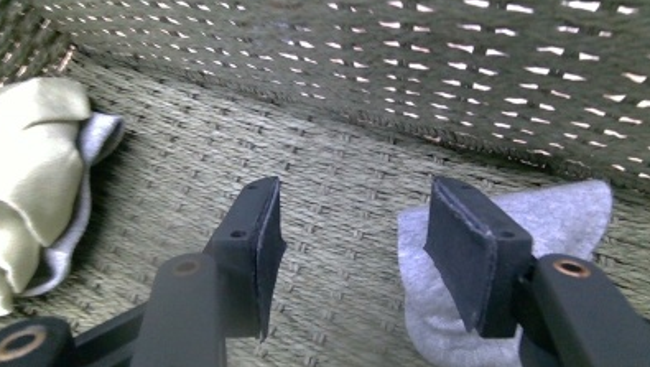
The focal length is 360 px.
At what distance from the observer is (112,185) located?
0.21 meters

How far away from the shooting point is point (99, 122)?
7.78 inches

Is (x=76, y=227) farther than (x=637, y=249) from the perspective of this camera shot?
Yes

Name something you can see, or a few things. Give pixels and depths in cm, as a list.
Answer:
- crumpled beige cloth [20, 175]: 15.4 cm
- pale grey cloth [552, 224]: 14.5 cm

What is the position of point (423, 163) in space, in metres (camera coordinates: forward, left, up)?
(0.185, -0.051, 0.010)

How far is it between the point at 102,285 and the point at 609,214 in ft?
0.81

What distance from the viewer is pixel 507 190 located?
174 millimetres

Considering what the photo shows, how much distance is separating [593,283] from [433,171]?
12.3 cm

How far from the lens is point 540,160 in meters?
0.17

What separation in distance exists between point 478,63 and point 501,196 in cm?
6.2

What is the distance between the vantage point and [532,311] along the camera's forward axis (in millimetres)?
68

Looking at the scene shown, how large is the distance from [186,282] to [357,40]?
0.12 meters

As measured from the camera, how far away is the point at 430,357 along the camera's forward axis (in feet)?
0.49

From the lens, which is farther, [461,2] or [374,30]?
[374,30]

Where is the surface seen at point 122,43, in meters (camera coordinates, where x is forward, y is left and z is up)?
(0.228, 0.131, 0.091)

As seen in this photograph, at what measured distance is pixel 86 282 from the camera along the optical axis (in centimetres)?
19.0

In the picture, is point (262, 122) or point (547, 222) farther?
point (262, 122)

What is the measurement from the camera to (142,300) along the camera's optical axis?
182mm
